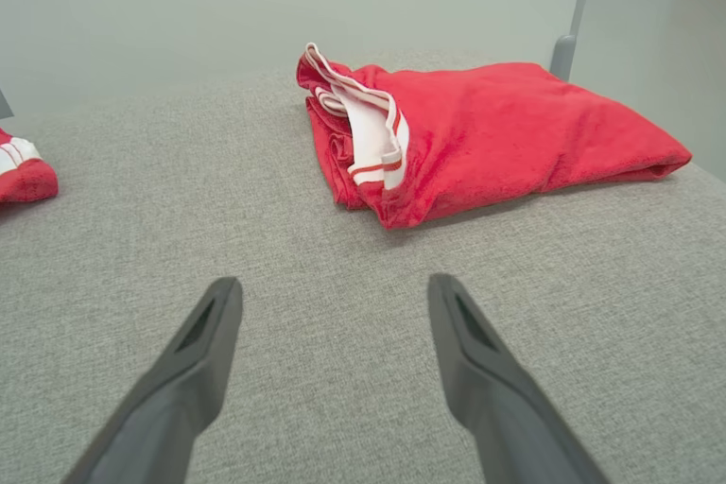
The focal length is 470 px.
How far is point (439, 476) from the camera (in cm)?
16.8
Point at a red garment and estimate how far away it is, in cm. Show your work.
Position in the image: (488, 134)
Endpoints: (314, 132), (680, 166)
Size in pixels = √((680 - 314)² + (166 - 132)²) = 368 px
Physical size ≈ 22.5 cm
Distance = focal length · physical size / size in pixels = 470 · 22.5 / 368 = 28.7 cm
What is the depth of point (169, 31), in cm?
68.9
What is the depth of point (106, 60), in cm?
69.2
